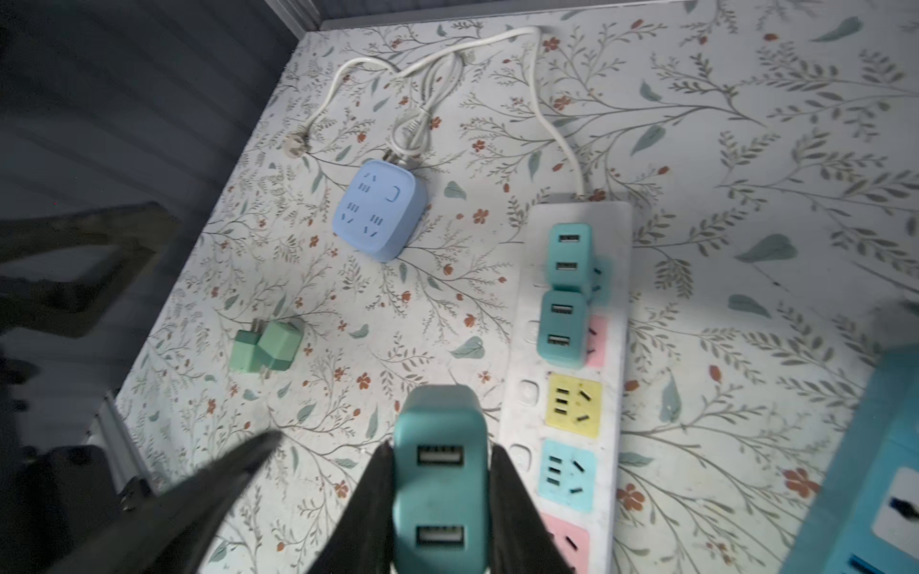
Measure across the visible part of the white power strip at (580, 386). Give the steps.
True size ≈ 7.7 cm
Endpoints: (506, 382), (621, 389)
Size in the image = √((621 − 506)² + (389 − 382)²) = 115 px
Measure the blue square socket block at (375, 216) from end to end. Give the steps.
True size ≈ 9.6 cm
Endpoints: (358, 249), (402, 169)
Size in the image = √((402 − 358)² + (249 − 169)²) = 91 px
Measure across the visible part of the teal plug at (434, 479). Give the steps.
True size ≈ 2.4 cm
Endpoints: (395, 479), (487, 479)
Size in the image = 487 − 395 = 92 px
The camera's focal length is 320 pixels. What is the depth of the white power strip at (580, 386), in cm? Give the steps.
Depth = focal length × true size / size in the image = 320 × 7.7 / 115 = 21.4 cm
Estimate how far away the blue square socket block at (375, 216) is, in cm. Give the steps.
Depth = focal length × true size / size in the image = 320 × 9.6 / 91 = 33.8 cm
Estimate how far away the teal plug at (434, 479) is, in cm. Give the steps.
Depth = focal length × true size / size in the image = 320 × 2.4 / 92 = 8.3 cm
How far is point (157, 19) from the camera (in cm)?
48.5
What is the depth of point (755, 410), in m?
0.20
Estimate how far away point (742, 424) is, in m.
0.20
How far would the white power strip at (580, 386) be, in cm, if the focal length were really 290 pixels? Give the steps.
Depth = focal length × true size / size in the image = 290 × 7.7 / 115 = 19.4 cm
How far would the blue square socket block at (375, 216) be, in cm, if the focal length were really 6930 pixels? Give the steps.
Depth = focal length × true size / size in the image = 6930 × 9.6 / 91 = 731.1 cm
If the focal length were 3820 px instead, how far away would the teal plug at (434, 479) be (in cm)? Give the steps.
Depth = focal length × true size / size in the image = 3820 × 2.4 / 92 = 99.7 cm
